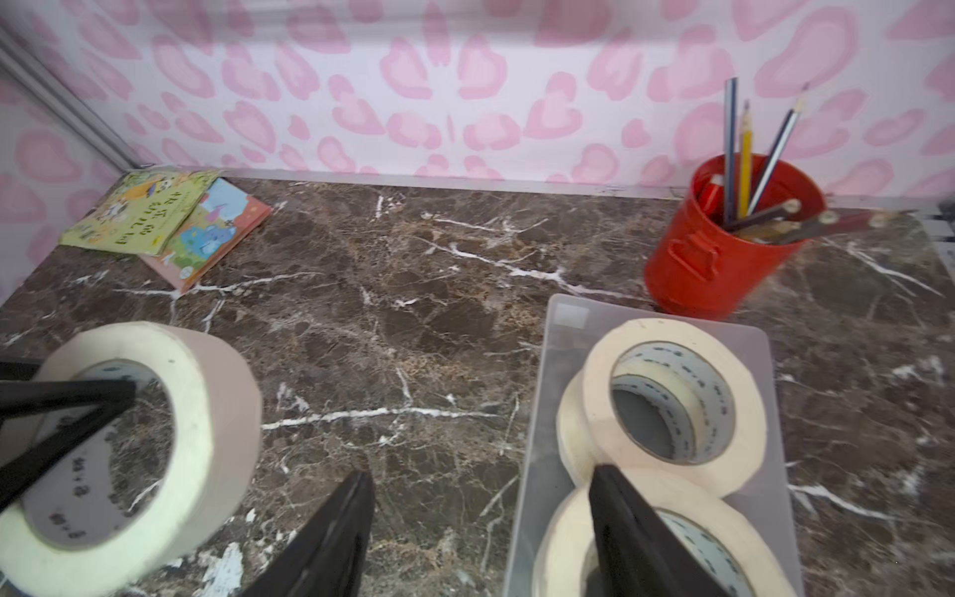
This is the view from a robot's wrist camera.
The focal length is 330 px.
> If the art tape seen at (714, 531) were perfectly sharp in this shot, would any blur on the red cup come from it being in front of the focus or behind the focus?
behind the focus
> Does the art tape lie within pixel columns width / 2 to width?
yes
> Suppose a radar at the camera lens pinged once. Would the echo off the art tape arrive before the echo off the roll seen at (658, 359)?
yes
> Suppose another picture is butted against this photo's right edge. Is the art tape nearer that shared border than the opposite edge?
yes
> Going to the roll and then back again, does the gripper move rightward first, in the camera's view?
yes
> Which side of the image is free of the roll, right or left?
left
